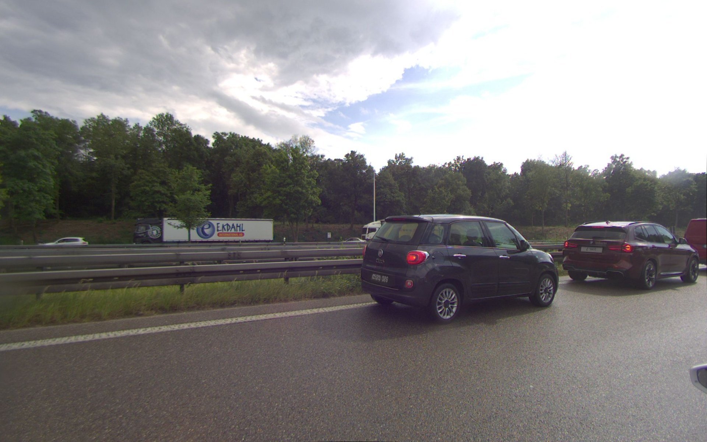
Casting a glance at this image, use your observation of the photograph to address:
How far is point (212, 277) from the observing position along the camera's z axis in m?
6.65

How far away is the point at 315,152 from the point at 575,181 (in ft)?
187

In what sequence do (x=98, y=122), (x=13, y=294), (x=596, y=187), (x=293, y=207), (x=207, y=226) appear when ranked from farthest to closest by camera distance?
1. (x=596, y=187)
2. (x=98, y=122)
3. (x=207, y=226)
4. (x=293, y=207)
5. (x=13, y=294)

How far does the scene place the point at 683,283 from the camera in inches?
380

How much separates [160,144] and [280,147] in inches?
1655

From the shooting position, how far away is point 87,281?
561 centimetres

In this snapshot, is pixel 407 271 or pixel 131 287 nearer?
pixel 407 271

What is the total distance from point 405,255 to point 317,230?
62381 millimetres

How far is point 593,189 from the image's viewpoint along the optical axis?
79416 millimetres

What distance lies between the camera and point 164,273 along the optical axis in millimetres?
6222

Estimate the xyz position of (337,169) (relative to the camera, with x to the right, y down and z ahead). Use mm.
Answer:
(-3485, -9744, 68639)

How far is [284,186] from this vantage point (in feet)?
120

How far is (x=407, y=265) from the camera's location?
17.8 ft

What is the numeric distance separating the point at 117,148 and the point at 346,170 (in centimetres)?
3767

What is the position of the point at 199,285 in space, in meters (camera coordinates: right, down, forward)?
(-3.11, 1.17, 7.17)

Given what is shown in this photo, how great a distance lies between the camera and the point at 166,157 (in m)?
67.7

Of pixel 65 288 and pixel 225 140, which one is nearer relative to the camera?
pixel 65 288

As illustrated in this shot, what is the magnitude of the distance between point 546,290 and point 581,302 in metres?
0.69

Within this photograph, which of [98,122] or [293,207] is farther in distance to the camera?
[98,122]

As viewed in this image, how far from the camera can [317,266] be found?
25.0 feet

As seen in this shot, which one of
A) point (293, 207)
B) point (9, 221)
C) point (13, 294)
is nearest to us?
point (13, 294)

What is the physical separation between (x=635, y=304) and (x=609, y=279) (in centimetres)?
319

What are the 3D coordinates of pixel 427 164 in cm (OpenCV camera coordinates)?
(1522, -1211, 7712)
